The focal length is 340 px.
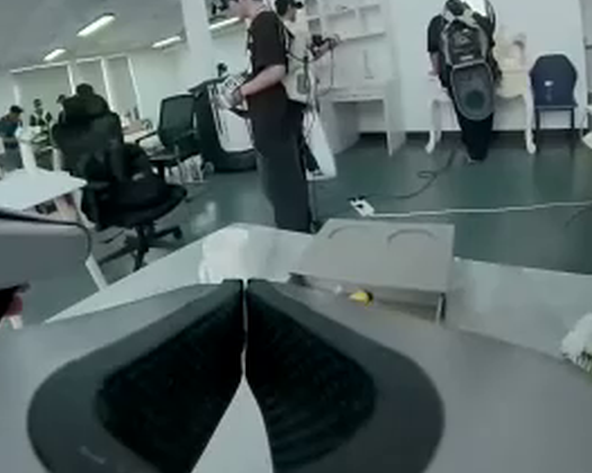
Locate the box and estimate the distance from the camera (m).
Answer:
[374, 269], 0.557 m

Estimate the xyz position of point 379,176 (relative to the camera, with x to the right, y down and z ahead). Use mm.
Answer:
(748, -503, 3020)

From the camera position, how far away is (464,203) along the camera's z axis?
2.351 meters

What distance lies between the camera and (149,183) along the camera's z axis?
72.33 inches

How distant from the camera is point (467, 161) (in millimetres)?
2970

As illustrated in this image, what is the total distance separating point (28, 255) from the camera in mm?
142

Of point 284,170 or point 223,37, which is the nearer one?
point 284,170

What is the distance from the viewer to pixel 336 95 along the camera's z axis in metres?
3.453

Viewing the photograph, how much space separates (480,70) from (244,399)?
113.74 inches

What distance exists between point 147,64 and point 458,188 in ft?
21.466

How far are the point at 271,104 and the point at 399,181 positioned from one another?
1571mm

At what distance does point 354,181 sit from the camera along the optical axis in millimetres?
3015

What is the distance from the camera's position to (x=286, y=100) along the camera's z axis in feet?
5.527

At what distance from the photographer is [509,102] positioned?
297.3 centimetres

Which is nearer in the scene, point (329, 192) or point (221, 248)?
point (221, 248)

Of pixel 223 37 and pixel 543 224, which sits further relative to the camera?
pixel 223 37

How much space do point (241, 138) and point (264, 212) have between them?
1207 millimetres

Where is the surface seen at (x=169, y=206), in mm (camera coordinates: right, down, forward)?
(-733, -152, 1925)
